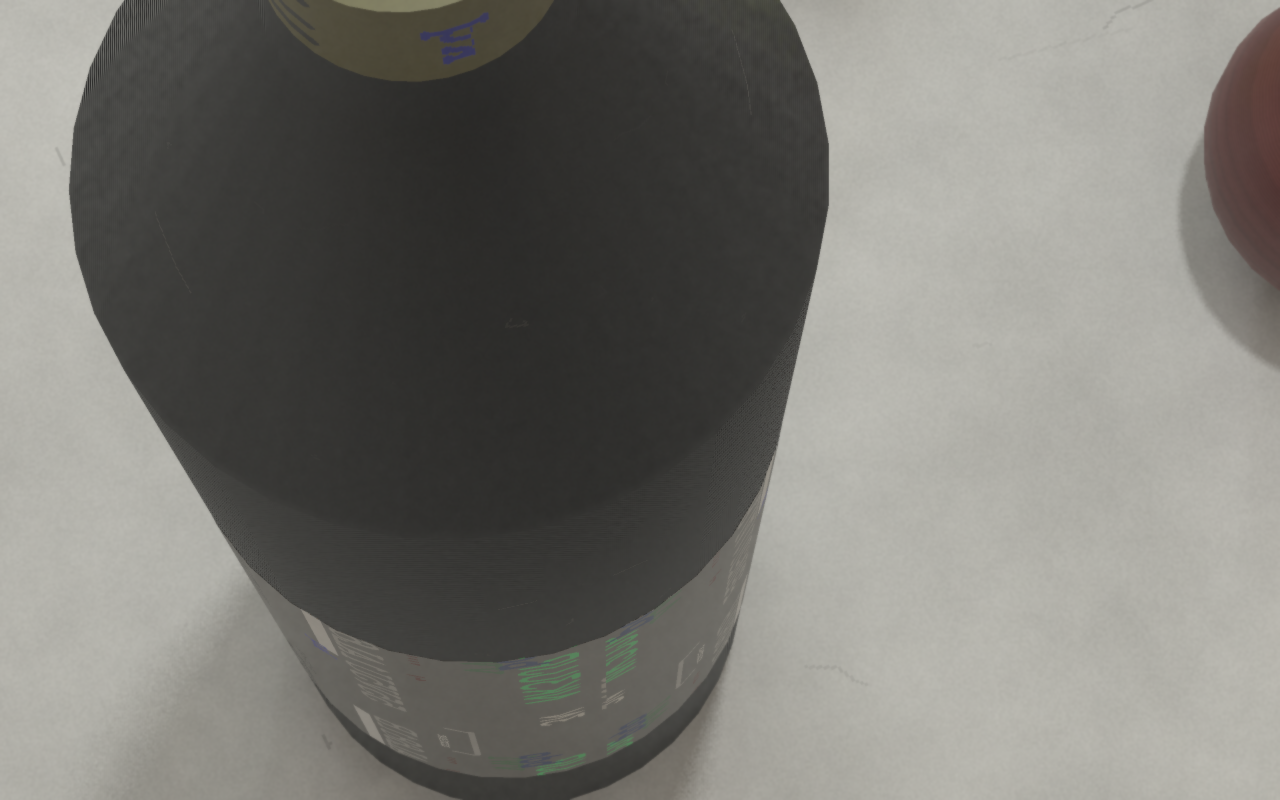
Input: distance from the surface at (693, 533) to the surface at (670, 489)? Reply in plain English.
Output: From the surface at (693, 533) to the surface at (670, 489) it is 3.6 cm.
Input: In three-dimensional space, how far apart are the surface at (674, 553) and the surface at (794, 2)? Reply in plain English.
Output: Taking depth into account, the surface at (674, 553) and the surface at (794, 2) are 24.3 cm apart.
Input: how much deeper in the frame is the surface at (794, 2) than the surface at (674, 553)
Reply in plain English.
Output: Relative to the surface at (674, 553), the surface at (794, 2) is further back by 21.9 cm.
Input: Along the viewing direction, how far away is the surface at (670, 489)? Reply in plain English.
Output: The distance between the lens and the surface at (670, 489) is 32.2 cm.
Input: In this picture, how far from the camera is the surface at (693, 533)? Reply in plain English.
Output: From the viewpoint of this photo, the surface at (693, 533) is 35.8 cm away.
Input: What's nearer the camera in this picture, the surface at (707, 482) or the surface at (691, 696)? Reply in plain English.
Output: Between the surface at (707, 482) and the surface at (691, 696), the one that comes first in depth is the surface at (707, 482).
